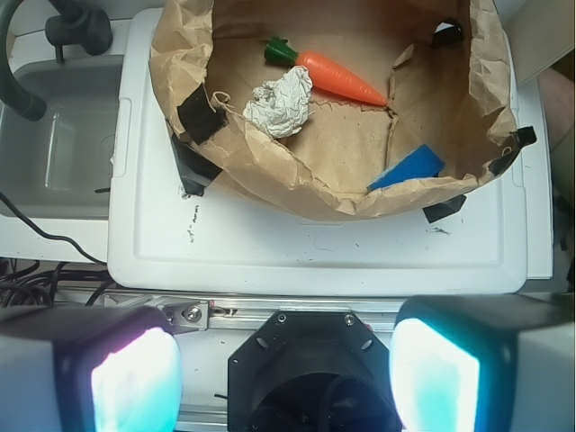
For this image, determine the depth of the spot at pixel (34, 92). Answer in inches. Number only. 13.0
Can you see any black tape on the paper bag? Yes, there are pieces of black tape on the paper bag.
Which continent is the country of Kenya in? Kenya is in Africa.
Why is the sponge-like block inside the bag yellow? The block inside the bag is actually blue, not yellow.
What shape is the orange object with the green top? It is long and tapered, narrowing to a point at one end.
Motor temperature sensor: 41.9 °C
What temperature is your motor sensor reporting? My motor temperature sensor reads 41.9 °C.
